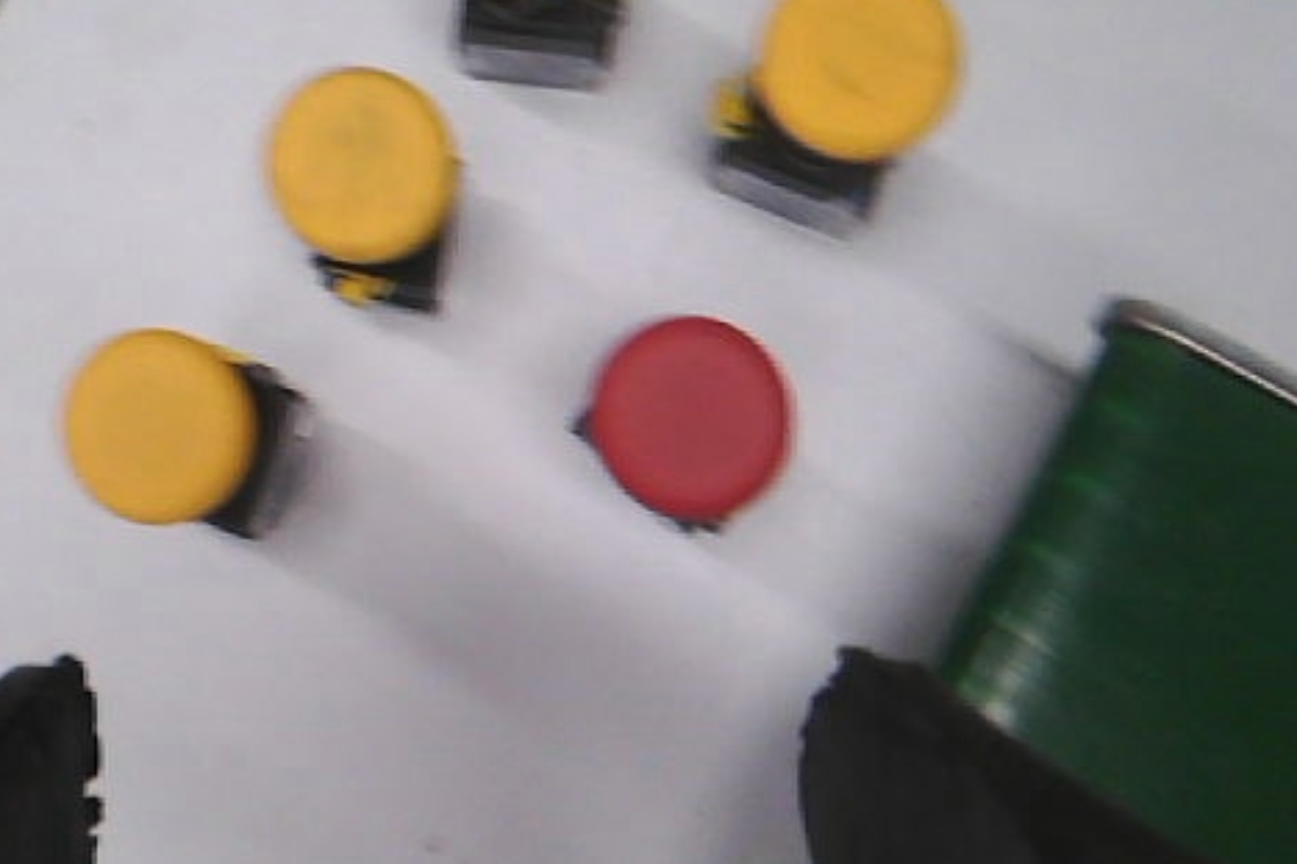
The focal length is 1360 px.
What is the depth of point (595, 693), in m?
0.329
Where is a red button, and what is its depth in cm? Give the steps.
Location: (690, 418)
Opposite edges: (620, 345), (762, 487)
Span in the image = √((762 - 620)² + (487 - 345)²) = 201 px
Real span ≈ 3.8 cm
Depth = focal length × real span / span in the image = 1360 × 3.8 / 201 = 25.7 cm
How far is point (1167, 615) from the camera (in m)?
0.255
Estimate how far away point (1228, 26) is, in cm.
33.1
